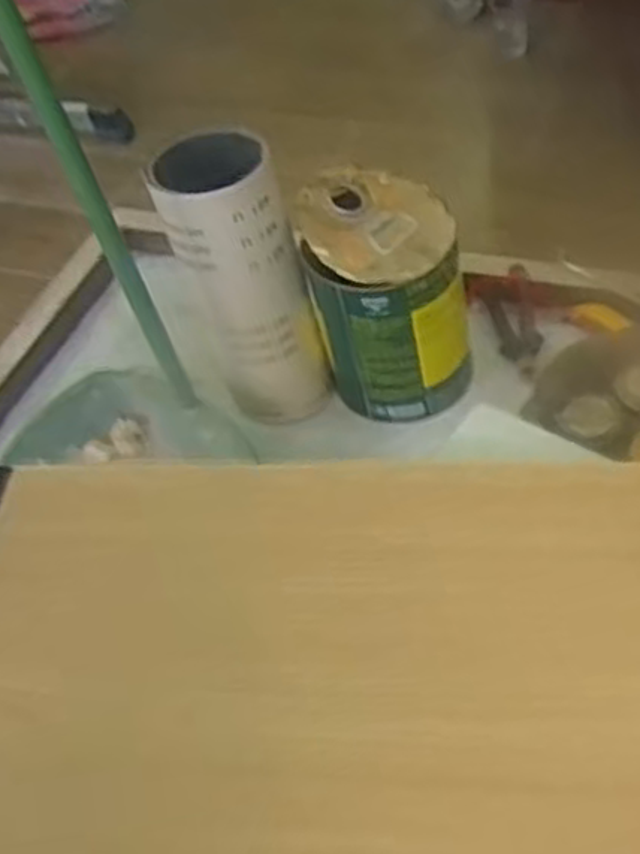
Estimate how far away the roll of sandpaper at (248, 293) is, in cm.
104.4
